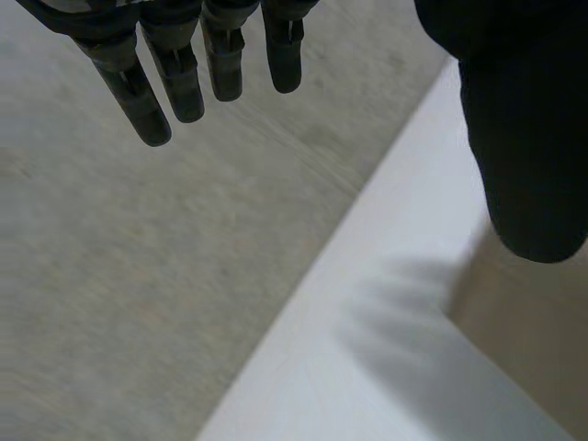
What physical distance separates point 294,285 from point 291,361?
6.31 inches

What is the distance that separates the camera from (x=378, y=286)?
317mm

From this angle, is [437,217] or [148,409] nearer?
[437,217]

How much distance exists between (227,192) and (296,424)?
0.32 m

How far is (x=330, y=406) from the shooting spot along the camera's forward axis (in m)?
0.26

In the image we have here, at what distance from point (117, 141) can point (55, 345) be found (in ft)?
0.90

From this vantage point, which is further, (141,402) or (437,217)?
(141,402)

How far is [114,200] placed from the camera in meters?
0.48

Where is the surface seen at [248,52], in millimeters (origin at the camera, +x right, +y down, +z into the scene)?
(-67, -248, 521)

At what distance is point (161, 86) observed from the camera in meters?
0.49

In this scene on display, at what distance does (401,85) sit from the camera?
57.5 centimetres

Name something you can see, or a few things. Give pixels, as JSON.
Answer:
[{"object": "shorts", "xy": [528, 336]}]

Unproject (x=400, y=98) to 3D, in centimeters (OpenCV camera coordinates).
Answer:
(16.8, -20.0, 57.4)

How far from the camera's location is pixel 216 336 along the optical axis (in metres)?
0.50

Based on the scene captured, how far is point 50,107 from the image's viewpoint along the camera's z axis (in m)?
0.46

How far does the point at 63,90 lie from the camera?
18.32 inches

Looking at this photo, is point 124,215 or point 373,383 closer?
point 373,383

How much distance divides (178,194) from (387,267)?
0.31 meters
